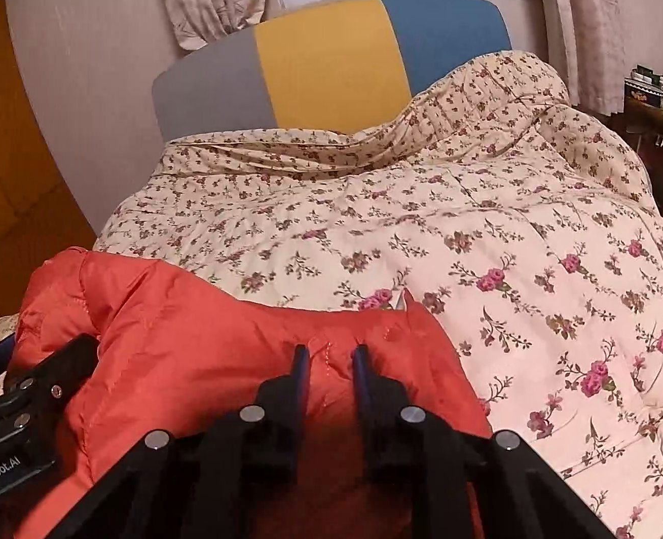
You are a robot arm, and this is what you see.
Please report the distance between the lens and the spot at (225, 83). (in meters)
It's roughly 0.752 meters from the lens.
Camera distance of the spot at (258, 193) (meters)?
Approximately 0.846 meters.
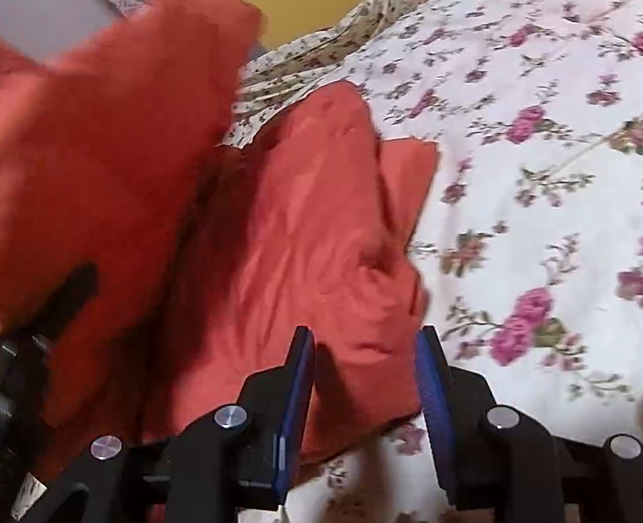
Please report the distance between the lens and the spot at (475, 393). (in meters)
It's roughly 0.085 meters from the lens.
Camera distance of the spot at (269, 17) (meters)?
Approximately 0.946 meters.
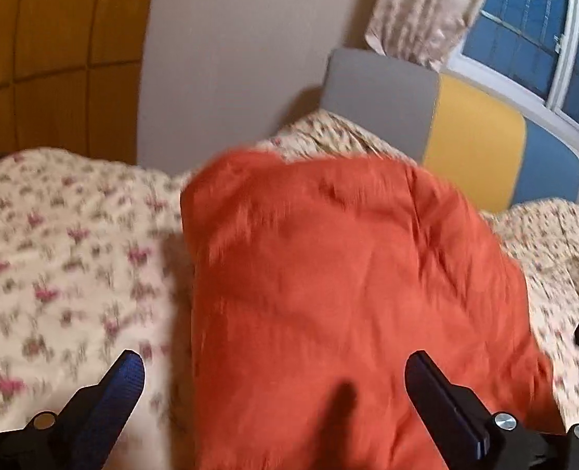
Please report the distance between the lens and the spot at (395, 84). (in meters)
It's roughly 0.960 meters from the lens.
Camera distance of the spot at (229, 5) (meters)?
Approximately 1.165 meters.
